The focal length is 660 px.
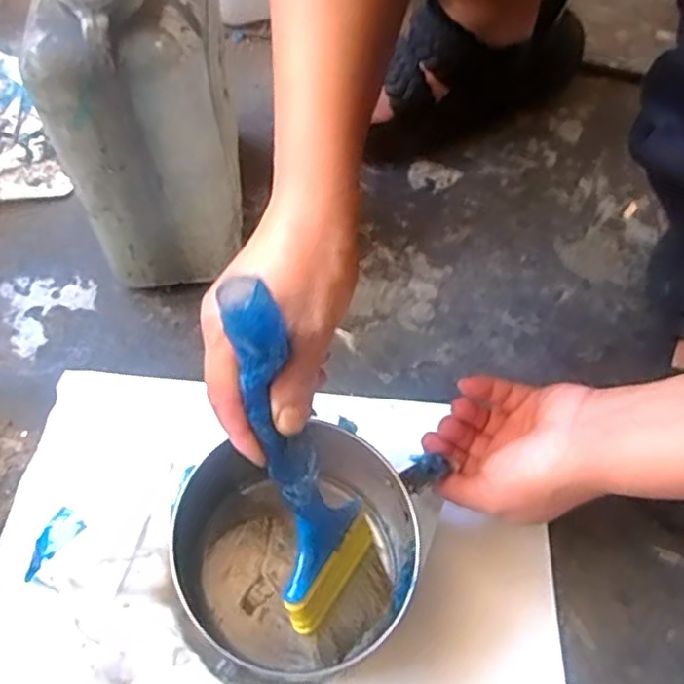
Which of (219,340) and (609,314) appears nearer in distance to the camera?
(219,340)

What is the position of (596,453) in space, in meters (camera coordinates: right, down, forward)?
(0.126, 0.055, 0.347)

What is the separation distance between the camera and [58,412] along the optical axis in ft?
1.606

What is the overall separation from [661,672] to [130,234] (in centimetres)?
45.3

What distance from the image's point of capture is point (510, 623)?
1.425 feet

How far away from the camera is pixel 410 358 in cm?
53.4

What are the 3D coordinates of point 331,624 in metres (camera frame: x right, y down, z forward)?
(-0.007, 0.154, 0.371)

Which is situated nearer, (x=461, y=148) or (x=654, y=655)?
(x=654, y=655)

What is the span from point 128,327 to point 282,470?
26.9 cm

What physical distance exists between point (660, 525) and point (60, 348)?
1.525 ft

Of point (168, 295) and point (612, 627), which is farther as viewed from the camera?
point (168, 295)

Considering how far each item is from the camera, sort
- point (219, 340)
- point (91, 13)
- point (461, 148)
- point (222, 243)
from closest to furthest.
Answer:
point (219, 340) → point (91, 13) → point (222, 243) → point (461, 148)

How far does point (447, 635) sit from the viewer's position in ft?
1.412

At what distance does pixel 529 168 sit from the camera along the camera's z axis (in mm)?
642

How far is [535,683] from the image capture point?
0.415 meters

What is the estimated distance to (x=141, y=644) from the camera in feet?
1.341

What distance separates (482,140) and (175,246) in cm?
33.1

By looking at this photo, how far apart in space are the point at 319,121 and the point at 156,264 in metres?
0.253

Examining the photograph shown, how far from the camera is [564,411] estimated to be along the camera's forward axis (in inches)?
14.59

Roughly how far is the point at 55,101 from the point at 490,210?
1.288ft

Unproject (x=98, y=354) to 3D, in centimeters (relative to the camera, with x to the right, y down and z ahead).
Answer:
(-20.3, 1.0, 53.0)

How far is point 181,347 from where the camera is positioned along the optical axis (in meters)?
0.537

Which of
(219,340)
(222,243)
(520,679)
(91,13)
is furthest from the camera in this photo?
(222,243)
